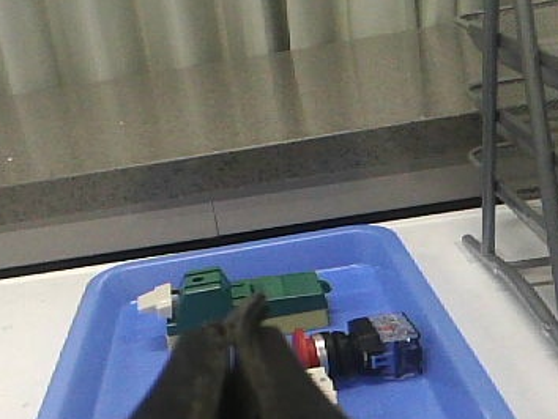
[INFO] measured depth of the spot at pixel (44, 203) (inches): 29.0
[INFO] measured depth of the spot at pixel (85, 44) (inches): 48.9
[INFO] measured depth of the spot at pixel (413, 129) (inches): 28.5
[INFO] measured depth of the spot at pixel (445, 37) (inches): 44.7
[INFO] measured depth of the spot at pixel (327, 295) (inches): 24.4
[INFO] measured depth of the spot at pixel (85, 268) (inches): 29.6
